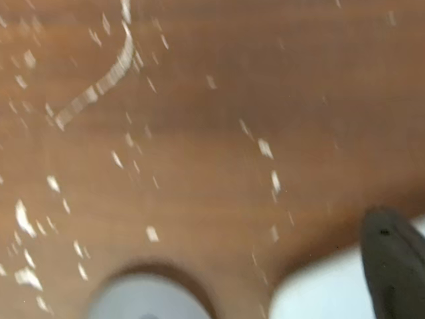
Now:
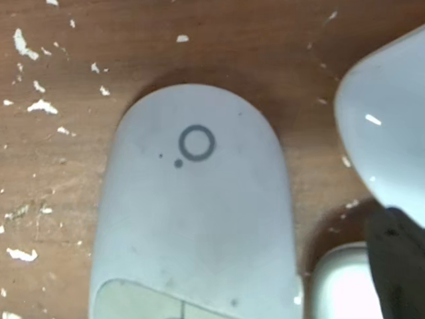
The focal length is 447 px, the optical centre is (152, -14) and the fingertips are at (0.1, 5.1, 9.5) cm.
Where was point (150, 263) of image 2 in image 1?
out of view
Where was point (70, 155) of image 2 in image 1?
out of view
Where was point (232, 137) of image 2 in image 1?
out of view
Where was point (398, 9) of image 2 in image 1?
[324, 235]
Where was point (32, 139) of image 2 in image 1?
[14, 309]
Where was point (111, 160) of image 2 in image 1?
out of view
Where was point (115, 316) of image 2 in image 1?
out of view
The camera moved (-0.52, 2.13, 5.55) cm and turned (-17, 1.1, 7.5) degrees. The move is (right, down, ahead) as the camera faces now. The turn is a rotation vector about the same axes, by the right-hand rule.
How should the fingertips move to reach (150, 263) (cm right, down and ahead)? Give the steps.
Same point in image 1: out of view, so can't triangulate
Depth by eye ~ 12.1 cm
Right of the camera ~ -0.1 cm
Down from the camera ~ 7.0 cm
Offset = (right, down, depth) - fingertips = (-0.1, 7.0, 12.1) - (0.1, 5.1, 9.5) = (-0.2, 1.9, 2.6) cm
Between the fingers? no
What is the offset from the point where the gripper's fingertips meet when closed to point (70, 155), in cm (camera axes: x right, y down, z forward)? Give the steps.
Same point in image 1: out of view, so can't triangulate
Depth by eye ~ 16.1 cm
Right of the camera ~ -3.0 cm
Down from the camera ~ 5.7 cm
Offset = (right, down, depth) - fingertips = (-3.0, 5.7, 16.1) - (0.1, 5.1, 9.5) = (-3.1, 0.6, 6.6) cm
Between the fingers? no
